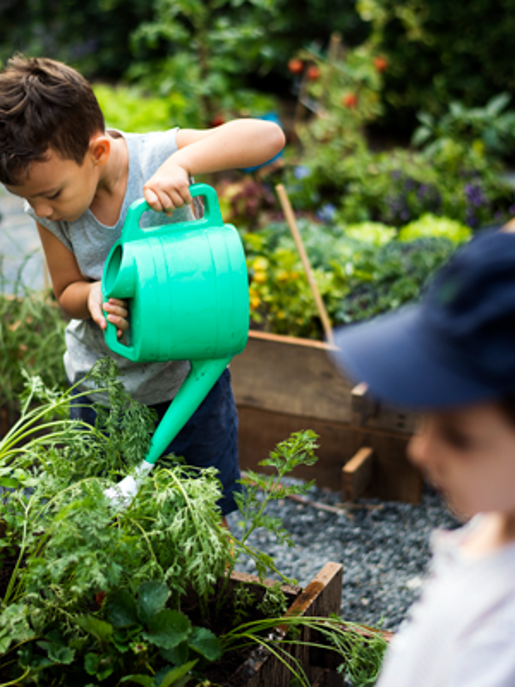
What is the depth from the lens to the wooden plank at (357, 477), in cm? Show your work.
Edges: (359, 448), (354, 500)
Real size across the view ≈ 15.3 cm
Size in pixels = √((359 - 354)² + (500 - 448)²) = 52 px
Focal length ≈ 860 px
Depth = focal length × real size / size in pixels = 860 × 15.3 / 52 = 253.0 cm
